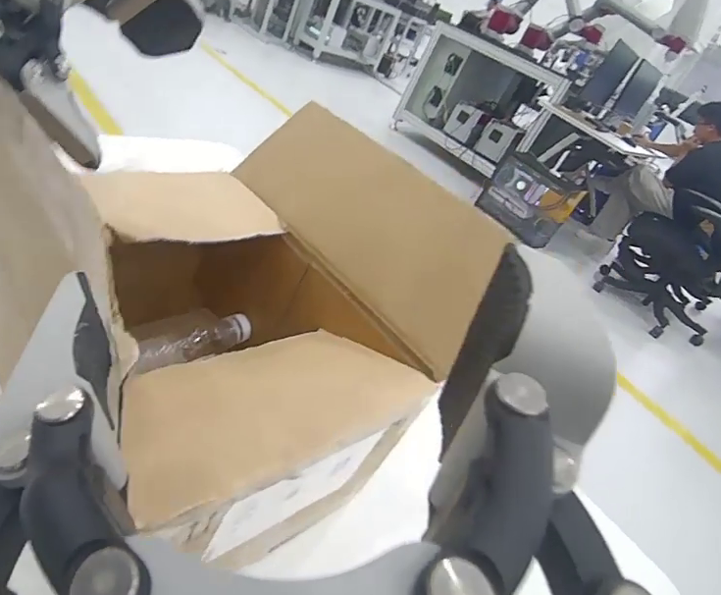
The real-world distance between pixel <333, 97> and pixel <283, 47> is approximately 1.3 metres.
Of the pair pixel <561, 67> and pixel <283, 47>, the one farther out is pixel <283, 47>.
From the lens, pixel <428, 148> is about 3.6 metres away.
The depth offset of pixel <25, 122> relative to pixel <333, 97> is -3.5 metres.
